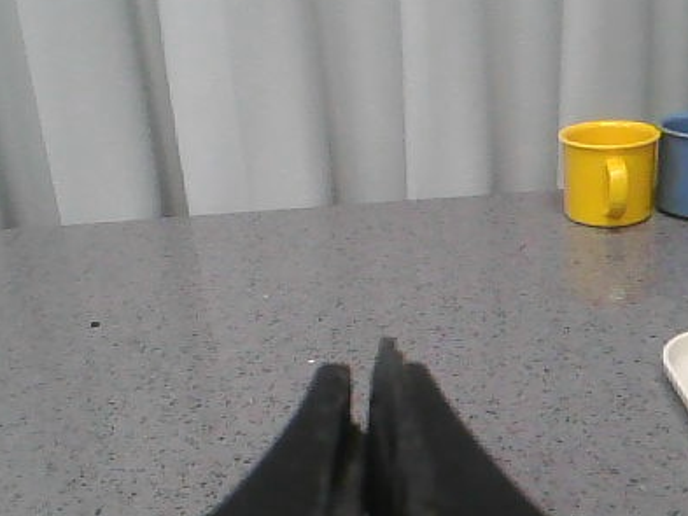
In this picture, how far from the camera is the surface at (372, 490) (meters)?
0.110
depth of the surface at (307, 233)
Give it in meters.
0.717
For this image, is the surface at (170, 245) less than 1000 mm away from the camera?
Yes.
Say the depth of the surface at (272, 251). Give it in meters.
0.686
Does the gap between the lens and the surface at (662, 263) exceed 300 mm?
Yes.
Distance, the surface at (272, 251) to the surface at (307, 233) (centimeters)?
4.3
